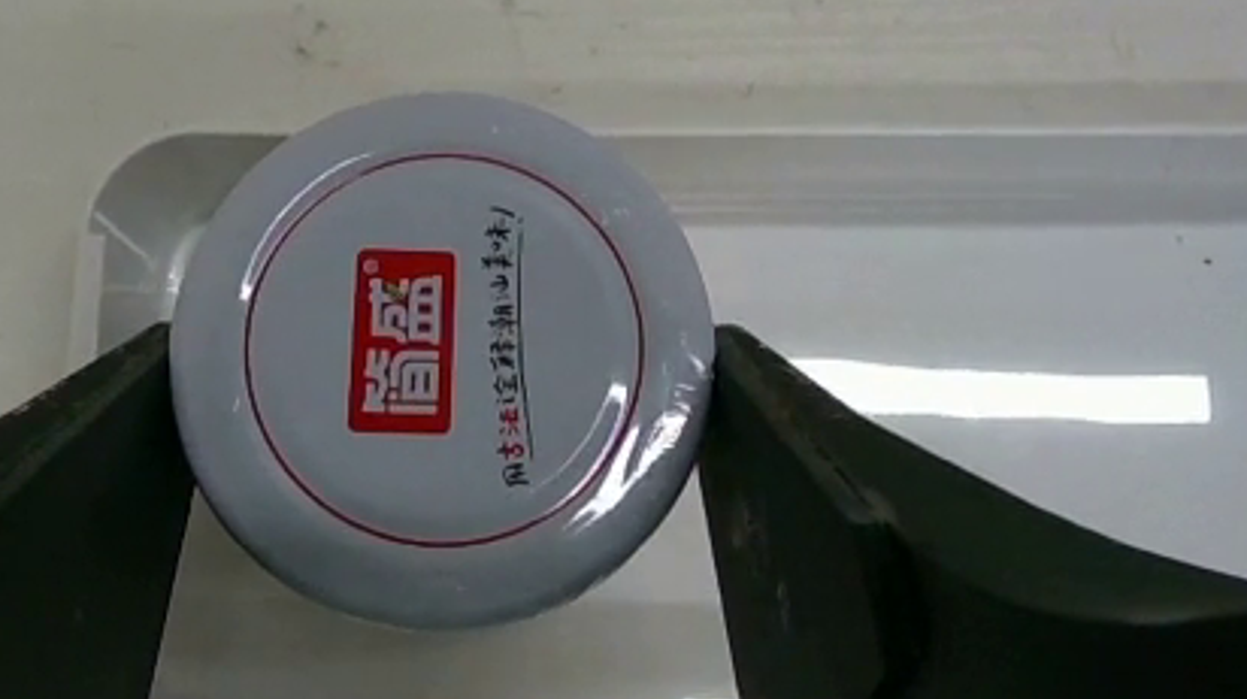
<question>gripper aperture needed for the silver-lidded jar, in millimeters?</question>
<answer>60 mm.</answer>
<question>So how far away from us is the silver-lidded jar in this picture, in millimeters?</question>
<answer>129 mm.</answer>
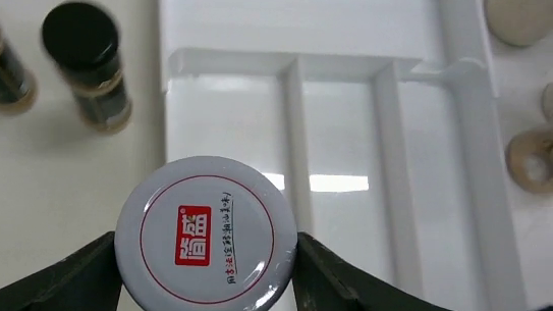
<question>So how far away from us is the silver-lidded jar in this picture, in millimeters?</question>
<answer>136 mm.</answer>
